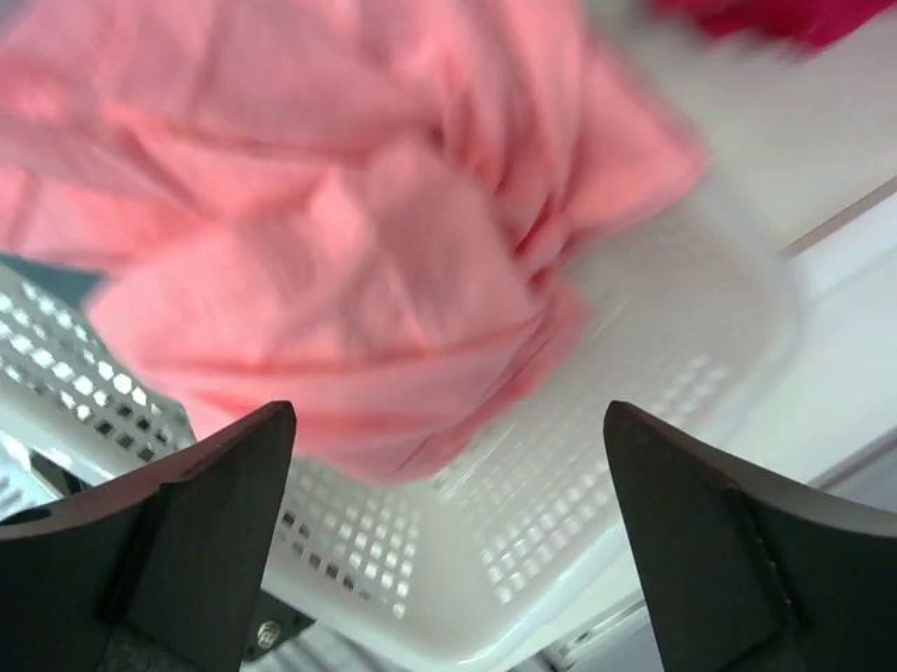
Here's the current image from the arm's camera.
Horizontally, the gripper falls on this side of the pink fabric seen at 331,196 in the photo: right
the depth move for the pink fabric seen at 331,196 to reach the basket seen at 437,573, relative to the camera, is farther
The vertical direction in the picture that takes the pink fabric seen at 331,196 to the basket seen at 437,573 is down.
